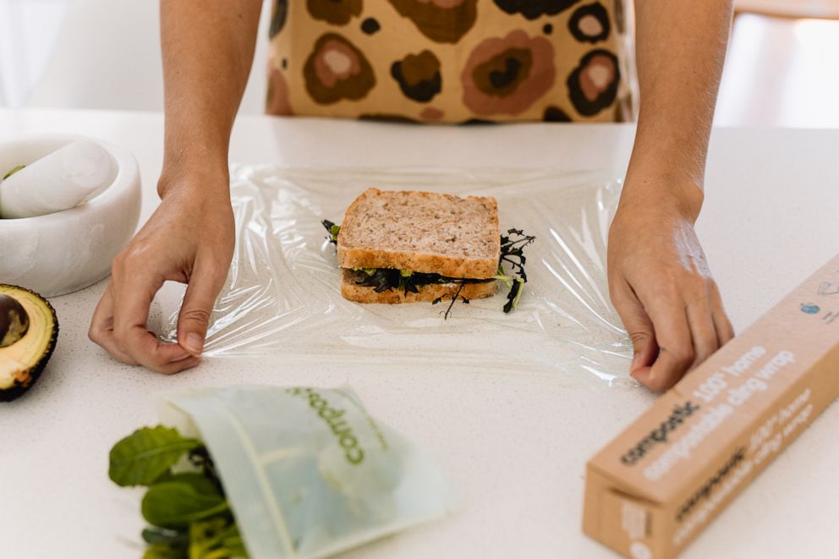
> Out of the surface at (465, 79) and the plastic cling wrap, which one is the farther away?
the surface at (465, 79)
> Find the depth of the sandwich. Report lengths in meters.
0.940 m
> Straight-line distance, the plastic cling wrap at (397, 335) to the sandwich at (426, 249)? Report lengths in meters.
0.073 m
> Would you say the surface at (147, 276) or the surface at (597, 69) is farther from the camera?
the surface at (597, 69)
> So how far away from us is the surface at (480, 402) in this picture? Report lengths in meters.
0.842 m
